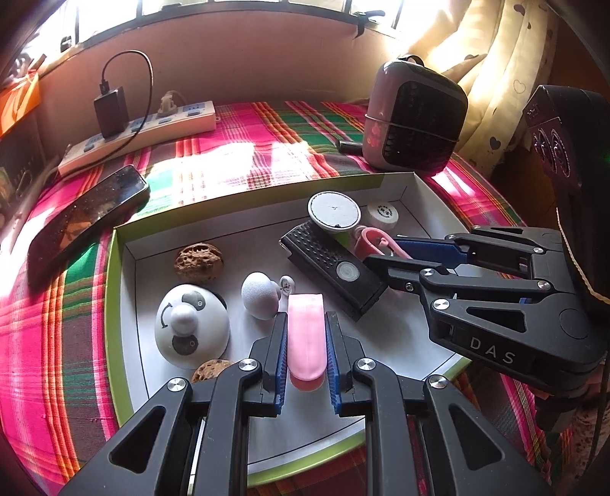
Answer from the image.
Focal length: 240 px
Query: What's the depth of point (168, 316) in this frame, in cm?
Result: 9.7cm
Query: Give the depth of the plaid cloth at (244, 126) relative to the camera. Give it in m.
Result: 0.279m
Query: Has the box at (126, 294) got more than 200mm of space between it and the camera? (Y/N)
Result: N
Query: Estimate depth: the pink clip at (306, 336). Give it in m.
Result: 0.102m
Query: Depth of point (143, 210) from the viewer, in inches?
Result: 6.5in
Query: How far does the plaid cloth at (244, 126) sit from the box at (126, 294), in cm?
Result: 26.6cm
